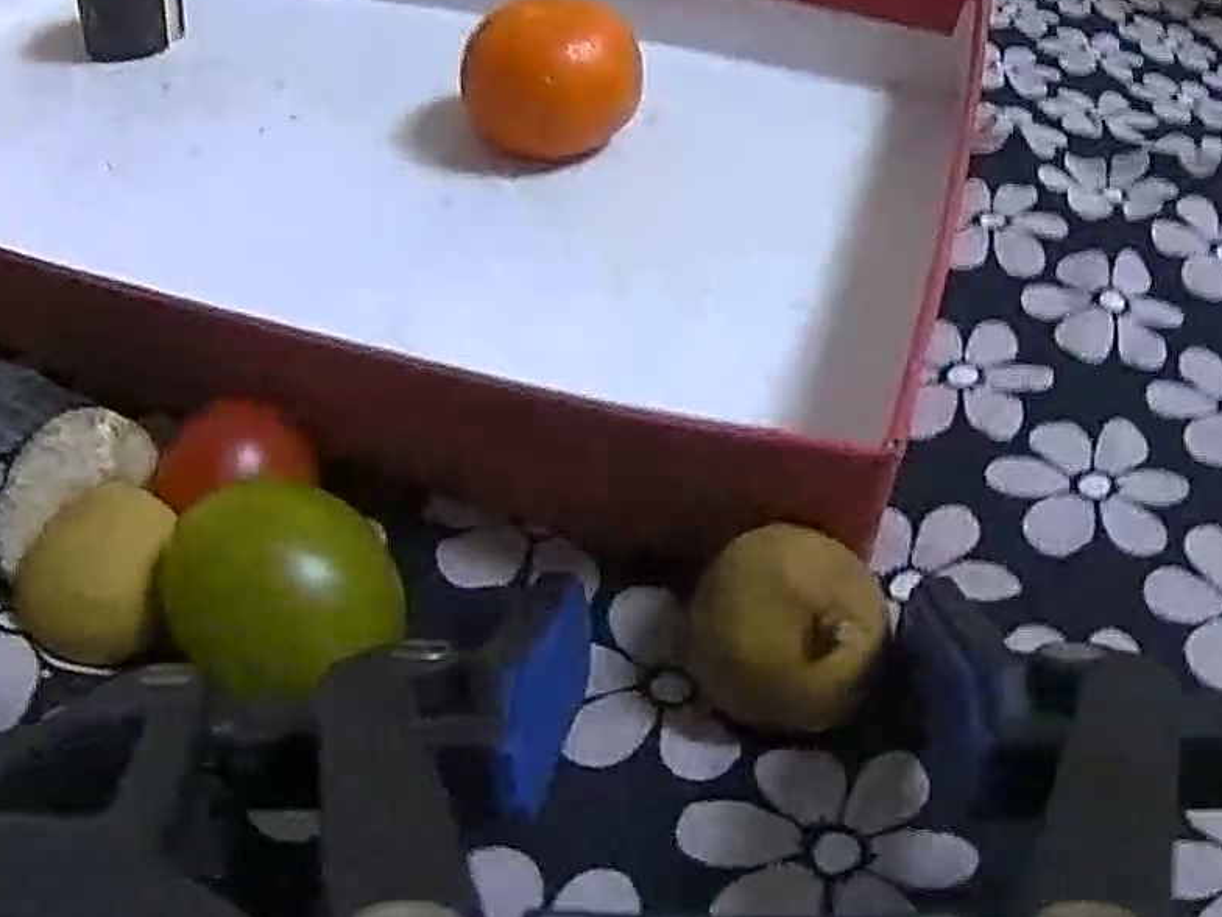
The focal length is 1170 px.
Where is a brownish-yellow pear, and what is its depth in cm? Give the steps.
Position in the image: (787, 632)
Edges: (742, 725), (828, 537)
Span in the image = √((828 − 742)² + (725 − 537)²) = 207 px
Actual span ≈ 2.8 cm
Distance = focal length × actual span ÷ span in the image = 1170 × 2.8 ÷ 207 = 15.8 cm
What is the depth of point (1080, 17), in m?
0.41
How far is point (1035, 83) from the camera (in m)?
0.35
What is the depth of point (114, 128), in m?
0.28
